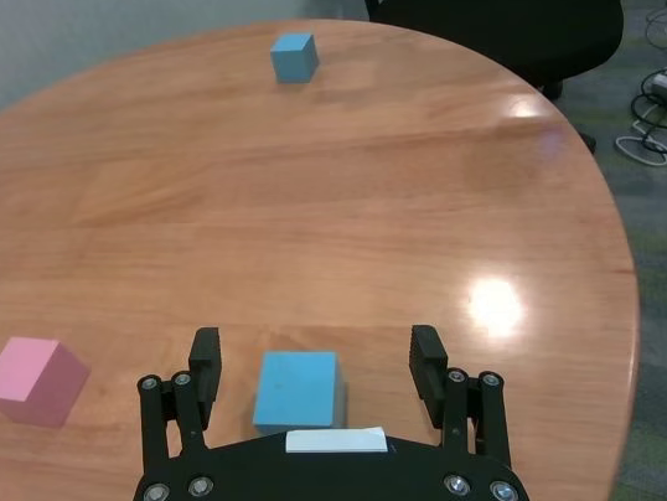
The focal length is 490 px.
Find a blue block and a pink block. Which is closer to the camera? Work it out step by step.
Blue block: pixel (294, 55), depth ≈ 40.2 cm
Pink block: pixel (32, 383), depth ≈ 21.7 cm
Compare the depths: 21.7 < 40.2
Closer: pink block
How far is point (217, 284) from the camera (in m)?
0.275
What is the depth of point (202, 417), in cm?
14.0
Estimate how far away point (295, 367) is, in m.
0.191
